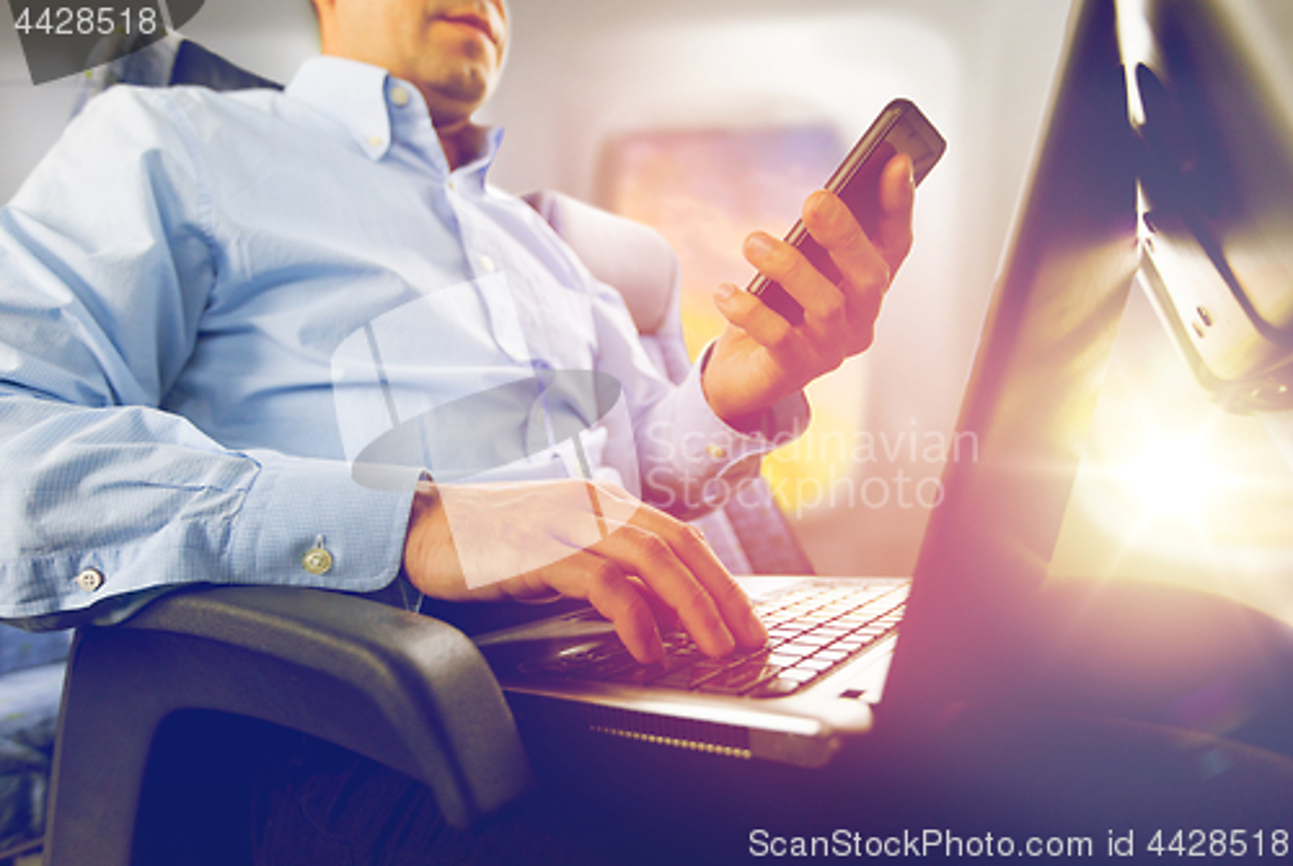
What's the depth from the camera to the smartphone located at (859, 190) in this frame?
~48.9 centimetres
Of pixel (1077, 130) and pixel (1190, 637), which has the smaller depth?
pixel (1077, 130)
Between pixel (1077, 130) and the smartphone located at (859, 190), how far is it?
~18.7 centimetres
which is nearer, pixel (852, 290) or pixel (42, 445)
pixel (42, 445)
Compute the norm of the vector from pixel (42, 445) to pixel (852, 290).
~43.8 centimetres
